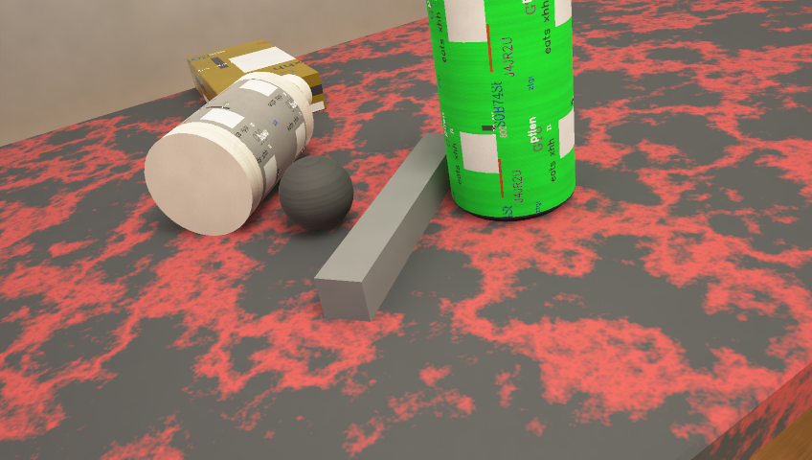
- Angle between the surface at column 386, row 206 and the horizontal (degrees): 0
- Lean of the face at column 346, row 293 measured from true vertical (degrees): 0
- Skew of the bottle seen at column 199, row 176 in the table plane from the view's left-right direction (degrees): 78
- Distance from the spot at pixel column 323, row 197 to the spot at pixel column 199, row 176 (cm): 7
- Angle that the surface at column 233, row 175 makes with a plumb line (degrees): 0
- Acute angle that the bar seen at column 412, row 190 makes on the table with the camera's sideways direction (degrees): 70
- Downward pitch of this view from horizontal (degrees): 30
